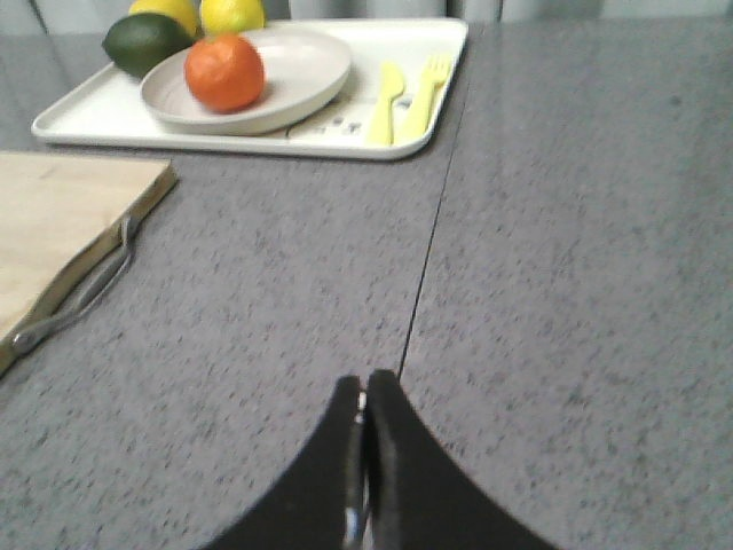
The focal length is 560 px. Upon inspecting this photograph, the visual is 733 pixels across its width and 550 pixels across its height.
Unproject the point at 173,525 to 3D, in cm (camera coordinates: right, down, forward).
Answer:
(-7.9, 11.0, 23.7)

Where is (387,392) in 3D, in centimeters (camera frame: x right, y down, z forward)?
(0.4, 2.4, 10.2)

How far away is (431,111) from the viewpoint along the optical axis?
18.91 inches

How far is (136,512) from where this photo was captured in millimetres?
242

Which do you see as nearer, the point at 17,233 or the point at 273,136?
the point at 17,233

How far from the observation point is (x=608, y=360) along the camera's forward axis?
0.910ft

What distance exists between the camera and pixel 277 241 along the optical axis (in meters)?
0.376

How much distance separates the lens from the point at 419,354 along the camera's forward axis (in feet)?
0.953

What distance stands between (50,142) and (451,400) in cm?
44.5

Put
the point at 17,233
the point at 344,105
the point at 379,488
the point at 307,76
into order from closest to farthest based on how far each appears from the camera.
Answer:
the point at 379,488 < the point at 17,233 < the point at 344,105 < the point at 307,76

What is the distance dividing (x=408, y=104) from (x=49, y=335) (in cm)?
33.4

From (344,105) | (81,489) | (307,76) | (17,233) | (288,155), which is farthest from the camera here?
(307,76)

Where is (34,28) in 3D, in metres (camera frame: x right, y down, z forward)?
(-0.455, -0.324, 0.788)

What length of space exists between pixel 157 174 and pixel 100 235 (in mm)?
74

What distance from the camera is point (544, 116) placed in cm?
47.0

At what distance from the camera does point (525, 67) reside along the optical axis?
54.8 centimetres

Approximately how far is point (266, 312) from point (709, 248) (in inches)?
10.23

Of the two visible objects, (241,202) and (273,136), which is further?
(273,136)

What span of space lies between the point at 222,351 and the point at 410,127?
246 millimetres

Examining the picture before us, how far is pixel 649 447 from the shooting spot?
0.242 m

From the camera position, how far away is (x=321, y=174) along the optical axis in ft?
1.430

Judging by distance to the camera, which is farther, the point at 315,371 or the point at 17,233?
the point at 17,233

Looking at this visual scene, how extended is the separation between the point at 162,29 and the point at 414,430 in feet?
1.901
